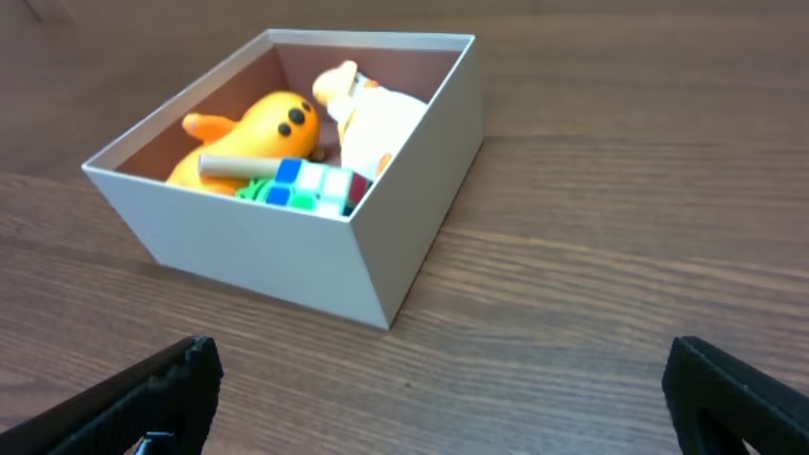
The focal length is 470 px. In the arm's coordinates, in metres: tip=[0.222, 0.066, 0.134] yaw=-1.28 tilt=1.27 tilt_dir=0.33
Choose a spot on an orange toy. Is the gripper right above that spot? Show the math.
Orange toy: at (277, 129)
Going straight down, the gripper lands: below the image
Error right in the image ≈ -0.133 m
Error up in the image ≈ 0.241 m
Image right, in the arm's axes = (cos(yaw), sin(yaw)) = (cos(-1.28), sin(-1.28)) = (0.287, -0.958)
Image up, in the arm's axes = (-sin(yaw), cos(yaw)) = (0.958, 0.287)
Move = error right · image right + error up · image up = -0.133 · (0.287, -0.958) + 0.241 · (0.958, 0.287) = (0.193, 0.197) m
Goal = tip + move = (0.222, 0.066) + (0.193, 0.197) = (0.415, 0.263) m
Distance to move = √(0.193² + 0.197²) = 0.276 m
Lined up (within 0.02 m)? 0.276 ≥ 0.02, so no
